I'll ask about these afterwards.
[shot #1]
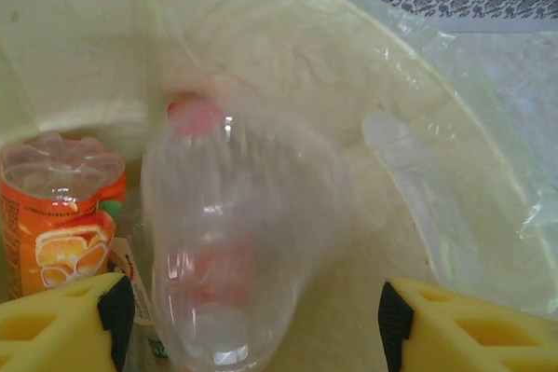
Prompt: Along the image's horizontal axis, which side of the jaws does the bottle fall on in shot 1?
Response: left

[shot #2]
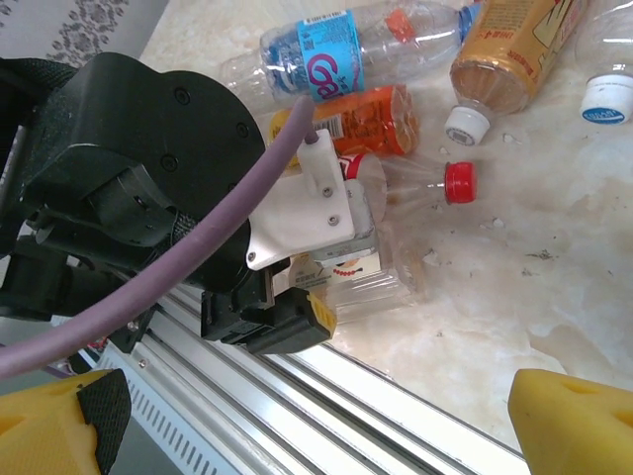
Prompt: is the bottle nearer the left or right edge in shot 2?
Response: right

